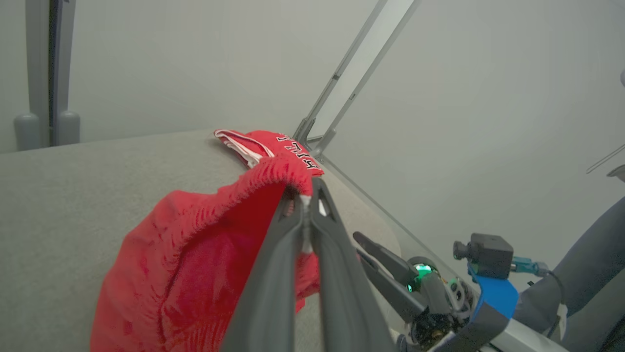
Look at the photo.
Determine whether the surface at (462,20) or the surface at (113,86) is closer to the camera.
Of the two, the surface at (462,20) and the surface at (113,86), the one nearest the camera is the surface at (113,86).
Can you tell if the surface at (414,18) is more than 2400 millimeters away from the camera? Write 1 for yes and 0 for no.
0
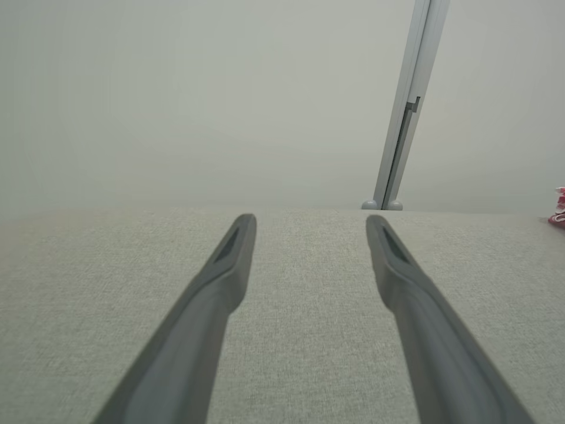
Determine whether the surface at (98,355) or the surface at (222,187) is closer to the camera.
Of the two, the surface at (98,355) and the surface at (222,187), the one nearest the camera is the surface at (98,355).
Can you tell if the surface at (2,121) is more than 300 millimeters away from the camera? Write 1 for yes and 0 for no.
1
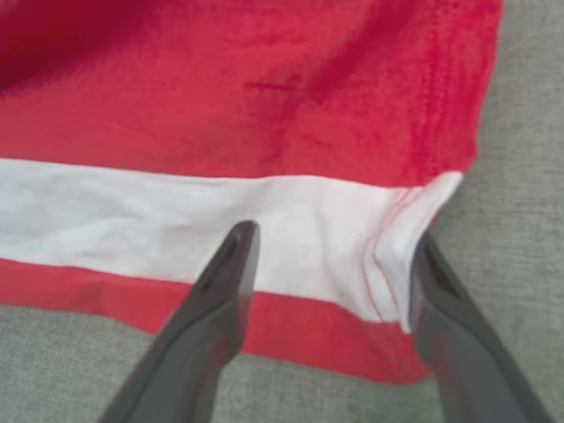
Can you tell if the surface at (358,202) is more than 70 millimeters away from the camera? Write 1 for yes and 0 for no.
1
